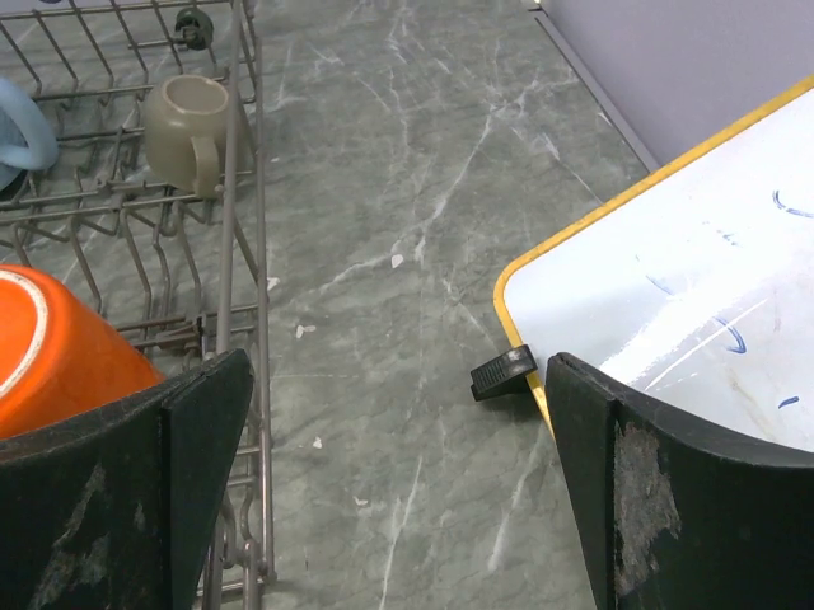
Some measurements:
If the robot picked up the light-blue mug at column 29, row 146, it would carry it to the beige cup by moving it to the right in the frame.
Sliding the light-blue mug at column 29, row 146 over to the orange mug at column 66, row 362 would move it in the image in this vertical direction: down.
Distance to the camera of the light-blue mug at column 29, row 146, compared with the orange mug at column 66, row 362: farther.
